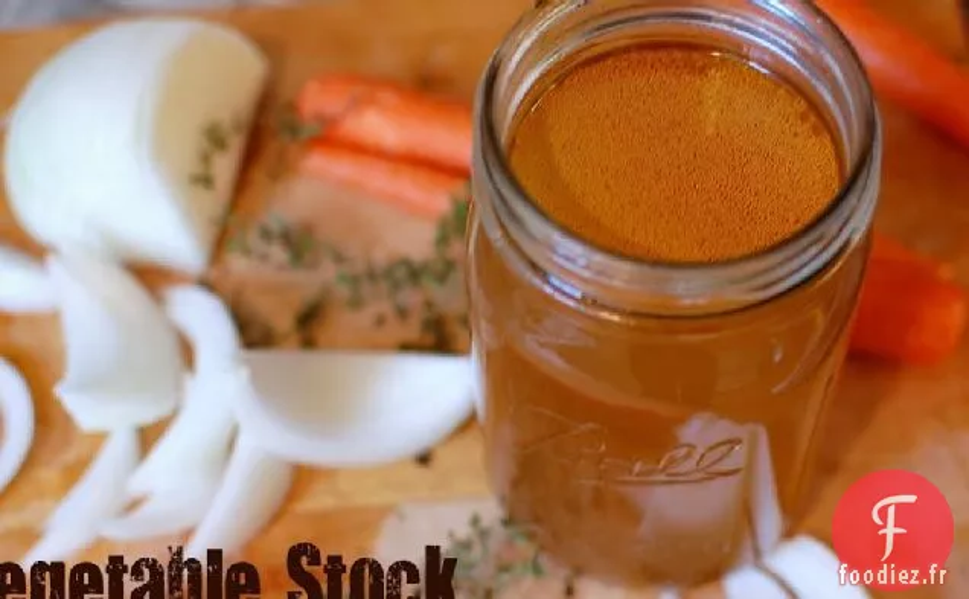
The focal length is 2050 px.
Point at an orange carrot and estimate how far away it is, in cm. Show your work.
Pixel: (389, 119)
Endpoints: (299, 95), (470, 142)
Apparent size = √((470 − 299)² + (142 − 95)²) = 177 px
Actual size ≈ 5.2 cm
Distance = focal length × actual size / apparent size = 2050 × 5.2 / 177 = 60.2 cm
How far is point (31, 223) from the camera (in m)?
0.590
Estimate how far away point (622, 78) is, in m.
0.481
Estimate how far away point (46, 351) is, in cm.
58.1
